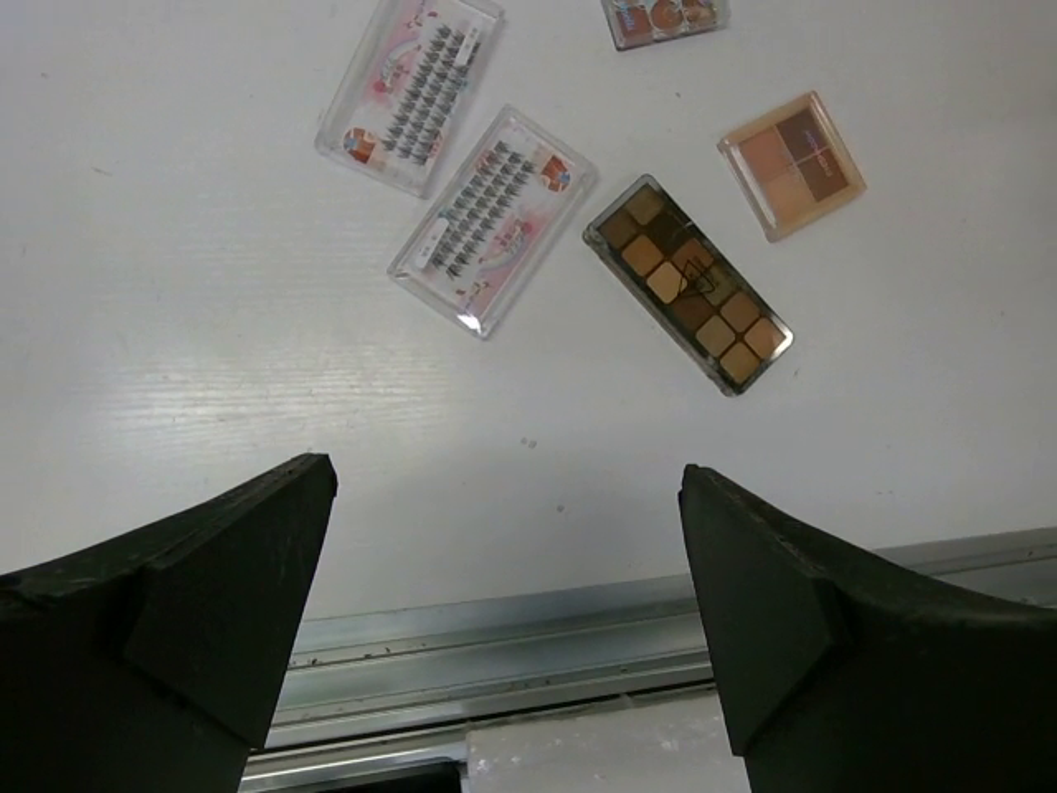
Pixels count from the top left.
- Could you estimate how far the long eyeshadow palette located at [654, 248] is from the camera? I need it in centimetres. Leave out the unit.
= 37.1
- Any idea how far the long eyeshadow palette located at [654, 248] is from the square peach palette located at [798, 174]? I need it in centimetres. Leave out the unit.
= 10.3
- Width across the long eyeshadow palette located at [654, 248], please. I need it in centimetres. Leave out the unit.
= 5.6
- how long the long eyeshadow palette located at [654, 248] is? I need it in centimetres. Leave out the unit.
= 12.9
